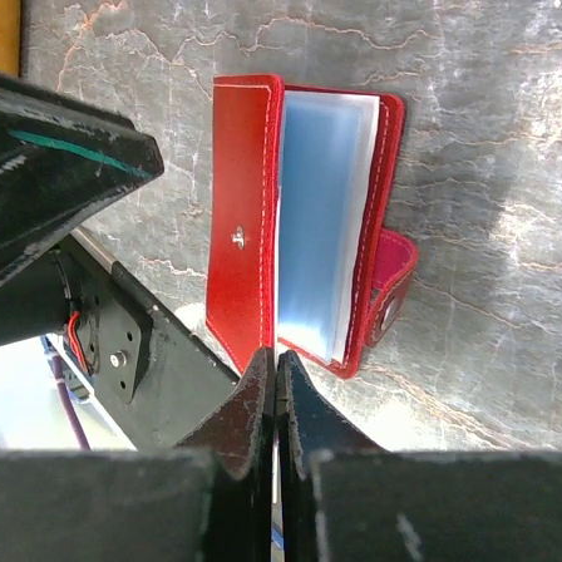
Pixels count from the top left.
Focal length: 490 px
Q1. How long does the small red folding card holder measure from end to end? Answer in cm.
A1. Approximately 10 cm.

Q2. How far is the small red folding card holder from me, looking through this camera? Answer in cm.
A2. Approximately 17 cm.

